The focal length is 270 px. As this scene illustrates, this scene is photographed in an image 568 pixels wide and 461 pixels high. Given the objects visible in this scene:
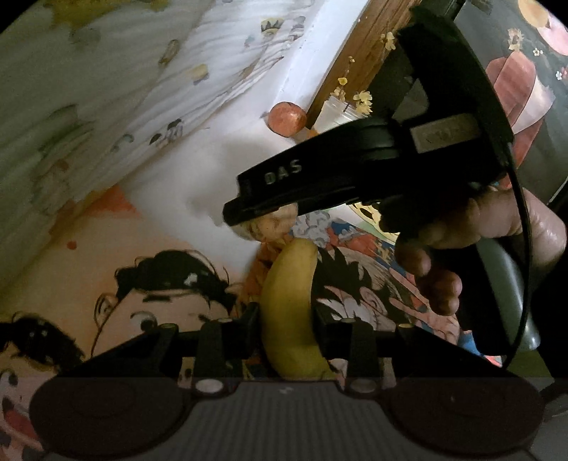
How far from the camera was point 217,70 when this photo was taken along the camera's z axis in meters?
0.178

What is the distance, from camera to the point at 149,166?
0.212 metres

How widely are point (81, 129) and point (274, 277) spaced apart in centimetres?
13.7

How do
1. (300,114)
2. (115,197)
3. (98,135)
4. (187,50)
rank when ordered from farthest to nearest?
(300,114), (115,197), (187,50), (98,135)

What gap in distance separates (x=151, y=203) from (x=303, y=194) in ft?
0.455

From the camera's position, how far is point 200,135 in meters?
0.279

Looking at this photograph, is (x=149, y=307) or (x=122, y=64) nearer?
(x=122, y=64)

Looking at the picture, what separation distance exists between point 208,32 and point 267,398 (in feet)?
0.718

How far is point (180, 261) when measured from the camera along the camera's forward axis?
181mm

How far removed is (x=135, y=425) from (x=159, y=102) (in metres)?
0.184

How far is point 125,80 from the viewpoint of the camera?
98mm

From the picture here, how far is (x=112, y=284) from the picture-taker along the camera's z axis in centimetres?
14.2

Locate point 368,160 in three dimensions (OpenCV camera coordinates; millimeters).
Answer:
(37, -39, 110)

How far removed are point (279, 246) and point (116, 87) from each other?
180mm

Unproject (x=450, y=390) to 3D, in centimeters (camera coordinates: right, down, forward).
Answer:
(4.2, 3.7, 4.9)

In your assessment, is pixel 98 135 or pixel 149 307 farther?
pixel 149 307

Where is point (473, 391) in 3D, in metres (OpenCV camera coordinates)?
(0.048, 0.037, 0.047)

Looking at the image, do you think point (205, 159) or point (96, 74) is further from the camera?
point (205, 159)

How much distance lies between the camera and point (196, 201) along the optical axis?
0.751 ft

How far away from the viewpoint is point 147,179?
0.690ft

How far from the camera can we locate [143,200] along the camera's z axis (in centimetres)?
19.7

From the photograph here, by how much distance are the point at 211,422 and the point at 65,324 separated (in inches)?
5.06

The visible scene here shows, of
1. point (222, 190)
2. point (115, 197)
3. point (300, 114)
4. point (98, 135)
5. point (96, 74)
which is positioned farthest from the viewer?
point (300, 114)
